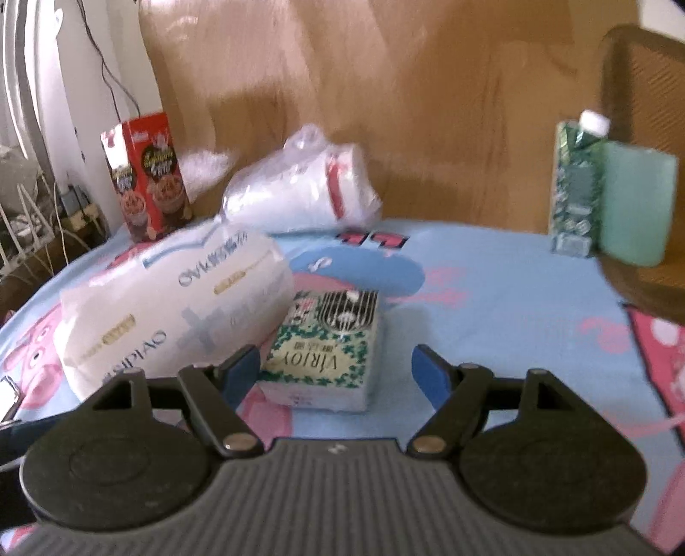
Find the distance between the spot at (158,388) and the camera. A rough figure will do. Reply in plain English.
The spot at (158,388) has a depth from the camera of 0.08 meters.
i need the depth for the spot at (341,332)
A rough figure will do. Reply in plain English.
The spot at (341,332) lies at roughly 0.17 meters from the camera.
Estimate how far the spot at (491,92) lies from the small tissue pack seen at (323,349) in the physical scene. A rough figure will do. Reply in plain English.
The vector from the small tissue pack seen at (323,349) to the spot at (491,92) has a length of 0.29 meters.
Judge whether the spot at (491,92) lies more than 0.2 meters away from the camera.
yes
